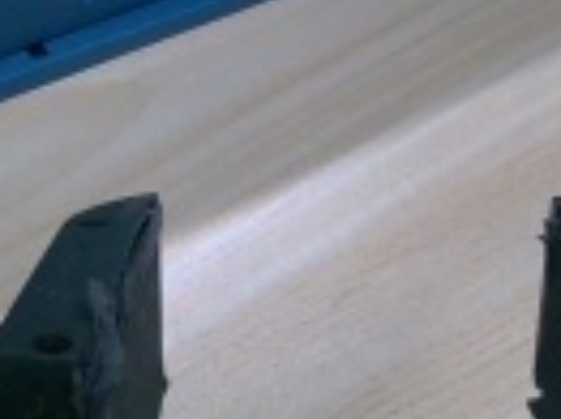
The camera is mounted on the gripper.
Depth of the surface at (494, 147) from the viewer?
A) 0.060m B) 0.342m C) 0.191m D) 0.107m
C
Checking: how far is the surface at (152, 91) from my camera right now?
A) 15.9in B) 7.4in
B
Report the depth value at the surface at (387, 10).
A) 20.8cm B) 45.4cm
A
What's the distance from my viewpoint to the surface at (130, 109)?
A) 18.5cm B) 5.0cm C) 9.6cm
A
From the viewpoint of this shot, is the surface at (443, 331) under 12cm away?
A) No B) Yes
A
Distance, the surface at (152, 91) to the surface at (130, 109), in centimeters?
0.6cm
